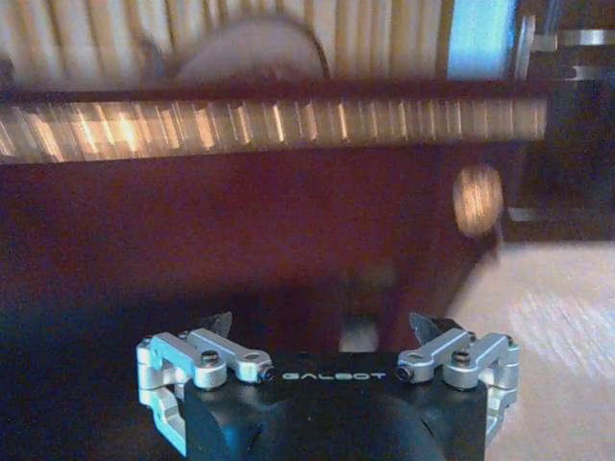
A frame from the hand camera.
- distance from camera to the surface at (x=432, y=29): 2.04 metres
- relative depth the surface at (x=70, y=27) wrt the surface at (x=269, y=30): 0.27 metres
- the surface at (x=563, y=238) depth value: 1.74 metres
- estimated depth of the surface at (x=411, y=31): 2.02 metres
- viewer distance to the surface at (x=407, y=18): 1.99 metres
- the surface at (x=568, y=211) camera depth: 1.71 metres
- the surface at (x=407, y=18) / the surface at (x=411, y=31) distance: 0.07 metres
